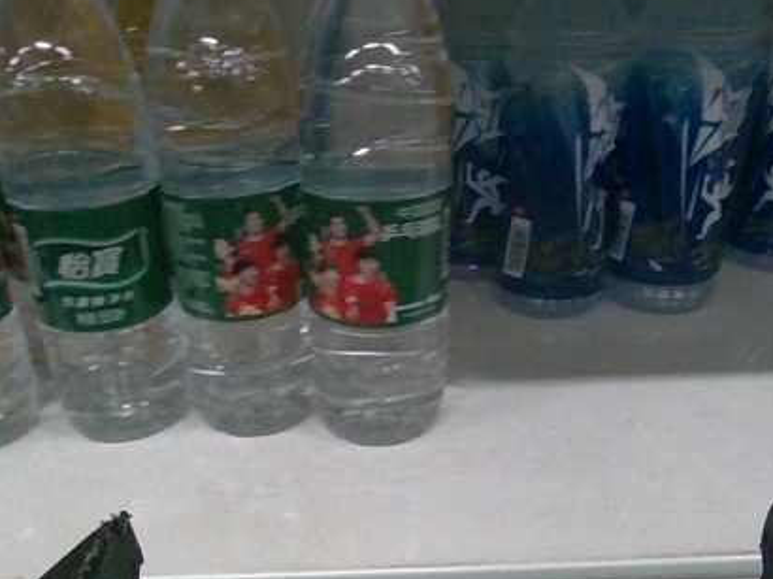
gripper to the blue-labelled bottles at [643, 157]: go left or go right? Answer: That's right.
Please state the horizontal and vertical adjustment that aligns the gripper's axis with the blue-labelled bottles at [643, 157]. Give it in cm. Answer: Move 14.6 cm right and 3.9 cm down.
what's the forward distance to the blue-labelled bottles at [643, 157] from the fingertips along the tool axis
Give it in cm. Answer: That'd be 36.6 cm.
